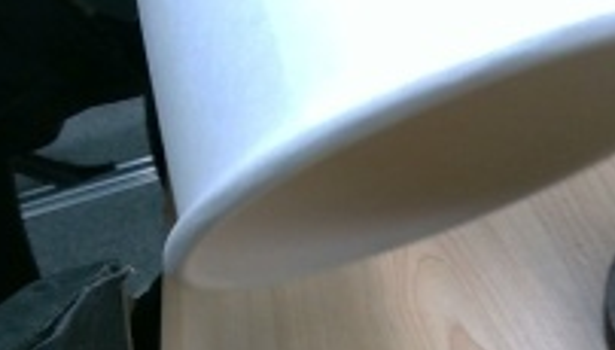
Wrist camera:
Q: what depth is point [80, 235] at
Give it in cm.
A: Approximately 133.1 cm.
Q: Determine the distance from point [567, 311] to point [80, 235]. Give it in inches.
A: I get 47.4 in.
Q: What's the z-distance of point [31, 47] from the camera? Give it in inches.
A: It's 12.7 in away.
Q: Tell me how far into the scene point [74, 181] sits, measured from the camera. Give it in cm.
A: Roughly 147.7 cm.
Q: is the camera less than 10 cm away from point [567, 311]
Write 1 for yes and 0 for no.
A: 0
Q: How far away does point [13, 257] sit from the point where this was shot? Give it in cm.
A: It's roughly 49.5 cm from the lens.
